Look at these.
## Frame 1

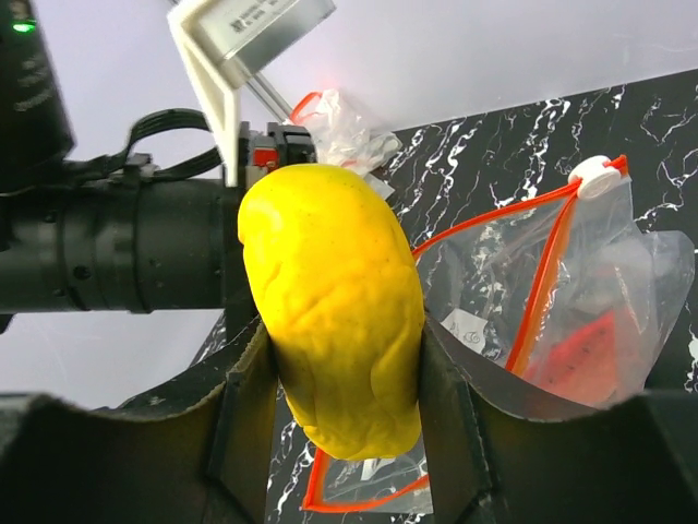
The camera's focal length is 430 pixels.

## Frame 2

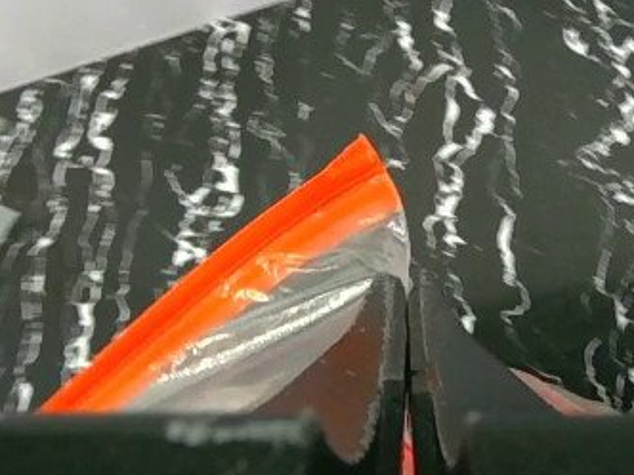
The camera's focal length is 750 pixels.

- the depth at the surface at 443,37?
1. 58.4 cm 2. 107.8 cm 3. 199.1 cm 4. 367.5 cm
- 1
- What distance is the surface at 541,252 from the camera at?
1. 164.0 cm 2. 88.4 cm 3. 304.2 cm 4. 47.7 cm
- 4
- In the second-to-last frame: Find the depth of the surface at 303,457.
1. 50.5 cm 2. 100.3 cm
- 1
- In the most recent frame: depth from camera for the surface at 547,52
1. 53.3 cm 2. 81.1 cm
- 1
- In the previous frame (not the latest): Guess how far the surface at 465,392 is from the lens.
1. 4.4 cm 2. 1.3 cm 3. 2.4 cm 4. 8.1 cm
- 4
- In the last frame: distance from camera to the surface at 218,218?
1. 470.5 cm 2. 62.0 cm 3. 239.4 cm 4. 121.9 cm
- 2
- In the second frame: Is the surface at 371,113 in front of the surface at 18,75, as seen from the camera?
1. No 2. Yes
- 2
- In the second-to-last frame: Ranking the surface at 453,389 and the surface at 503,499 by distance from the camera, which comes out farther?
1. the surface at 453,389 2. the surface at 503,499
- 1
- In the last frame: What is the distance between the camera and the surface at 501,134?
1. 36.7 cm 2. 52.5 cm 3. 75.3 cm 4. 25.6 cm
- 2
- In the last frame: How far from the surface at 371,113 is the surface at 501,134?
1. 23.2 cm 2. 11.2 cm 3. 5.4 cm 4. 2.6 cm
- 2
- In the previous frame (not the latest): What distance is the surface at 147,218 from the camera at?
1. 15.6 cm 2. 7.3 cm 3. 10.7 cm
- 1
